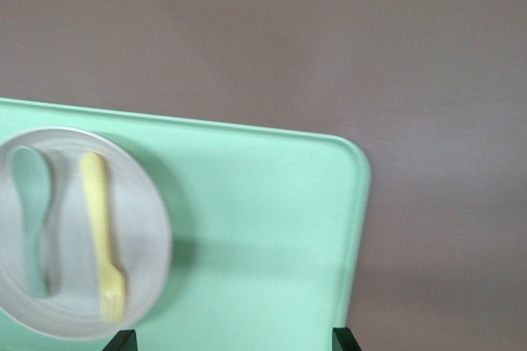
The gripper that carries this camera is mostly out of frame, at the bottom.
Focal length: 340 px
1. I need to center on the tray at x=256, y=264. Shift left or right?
right
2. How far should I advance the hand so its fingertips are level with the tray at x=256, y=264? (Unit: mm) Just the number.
153
